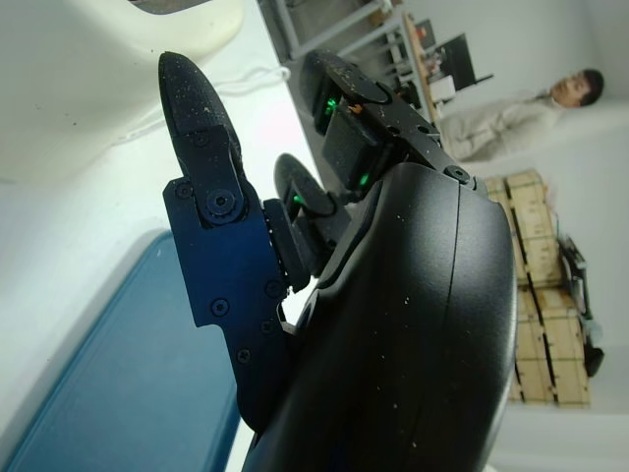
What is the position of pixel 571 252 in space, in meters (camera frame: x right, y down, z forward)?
(2.160, 0.172, 2.352)

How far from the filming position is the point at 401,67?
2865 millimetres

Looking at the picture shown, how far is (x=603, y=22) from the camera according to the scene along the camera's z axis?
97.60 inches

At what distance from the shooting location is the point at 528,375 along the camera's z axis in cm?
248.5

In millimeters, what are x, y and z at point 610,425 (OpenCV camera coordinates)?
(2581, 1635, 2332)

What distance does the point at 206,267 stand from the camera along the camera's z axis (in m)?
0.074

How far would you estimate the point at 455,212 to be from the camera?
0.073 meters

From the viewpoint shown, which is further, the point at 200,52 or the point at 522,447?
the point at 522,447

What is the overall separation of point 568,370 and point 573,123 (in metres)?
2.142

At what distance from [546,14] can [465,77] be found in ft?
2.900

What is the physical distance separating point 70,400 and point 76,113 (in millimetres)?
182

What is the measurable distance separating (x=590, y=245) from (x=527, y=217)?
694mm

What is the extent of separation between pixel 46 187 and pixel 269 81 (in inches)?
15.25

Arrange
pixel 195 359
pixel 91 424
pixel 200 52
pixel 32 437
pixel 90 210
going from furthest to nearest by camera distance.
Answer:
pixel 195 359, pixel 90 210, pixel 91 424, pixel 32 437, pixel 200 52

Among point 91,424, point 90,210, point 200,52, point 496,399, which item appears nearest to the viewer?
point 496,399

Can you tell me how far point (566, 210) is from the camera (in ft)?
8.710

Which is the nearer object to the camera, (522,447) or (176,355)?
(176,355)

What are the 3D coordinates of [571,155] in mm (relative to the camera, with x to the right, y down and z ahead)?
(2422, -680, 2630)

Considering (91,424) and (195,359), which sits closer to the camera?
(91,424)

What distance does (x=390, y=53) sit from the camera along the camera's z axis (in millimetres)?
2897

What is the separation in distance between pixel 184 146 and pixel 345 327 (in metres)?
0.061

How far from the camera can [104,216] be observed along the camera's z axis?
0.236 meters

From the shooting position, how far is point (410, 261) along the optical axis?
0.064 metres
